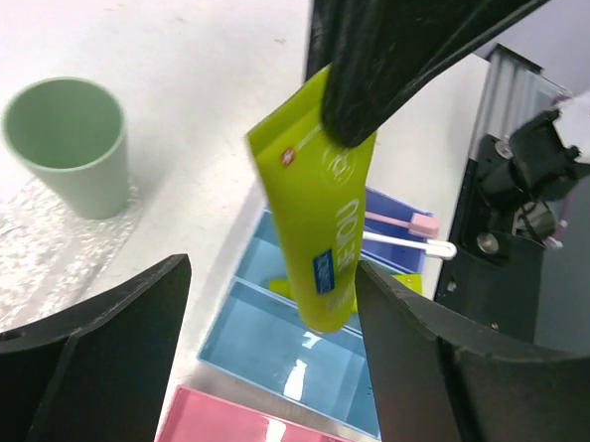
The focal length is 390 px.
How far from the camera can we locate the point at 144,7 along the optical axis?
52.5 centimetres

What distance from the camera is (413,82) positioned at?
0.095 metres

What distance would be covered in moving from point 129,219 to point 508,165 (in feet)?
1.494

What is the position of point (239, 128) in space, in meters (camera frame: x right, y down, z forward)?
(-0.069, -0.116, 0.489)

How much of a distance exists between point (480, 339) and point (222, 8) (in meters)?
0.603

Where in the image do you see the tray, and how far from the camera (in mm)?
[276,352], 396 mm

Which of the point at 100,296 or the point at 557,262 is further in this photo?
the point at 557,262

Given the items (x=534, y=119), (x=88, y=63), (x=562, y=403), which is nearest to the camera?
(x=562, y=403)

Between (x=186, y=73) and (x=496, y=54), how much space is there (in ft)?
1.746

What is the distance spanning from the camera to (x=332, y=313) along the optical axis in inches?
6.27

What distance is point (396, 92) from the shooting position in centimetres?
9.4

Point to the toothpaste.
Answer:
(316, 227)

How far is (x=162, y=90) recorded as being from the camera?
0.481 m

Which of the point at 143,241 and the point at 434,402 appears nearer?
the point at 434,402

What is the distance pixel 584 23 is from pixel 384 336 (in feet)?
2.392

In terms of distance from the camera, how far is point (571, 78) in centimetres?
67.8

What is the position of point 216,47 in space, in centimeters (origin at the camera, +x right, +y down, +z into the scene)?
(-10.8, -23.8, 53.0)

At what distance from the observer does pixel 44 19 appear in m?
0.477

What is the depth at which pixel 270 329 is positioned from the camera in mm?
402
